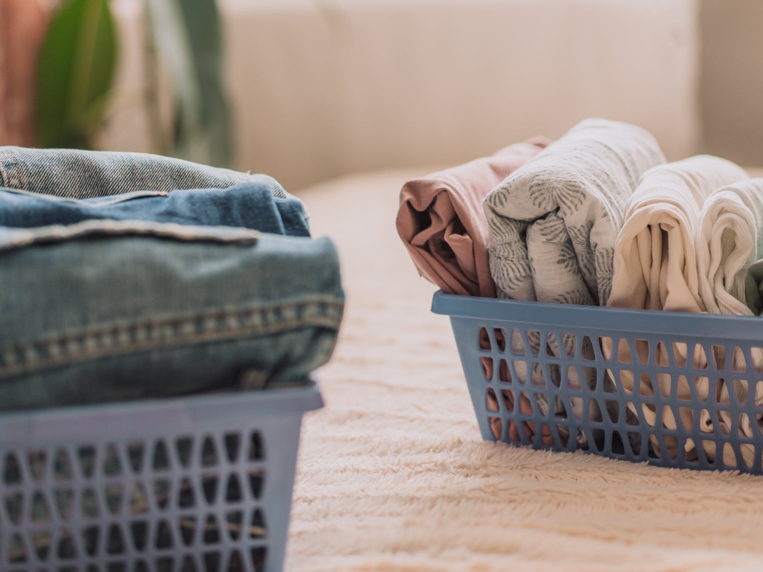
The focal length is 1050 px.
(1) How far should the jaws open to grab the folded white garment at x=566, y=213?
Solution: 86 millimeters
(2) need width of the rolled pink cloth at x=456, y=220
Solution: 70 millimeters
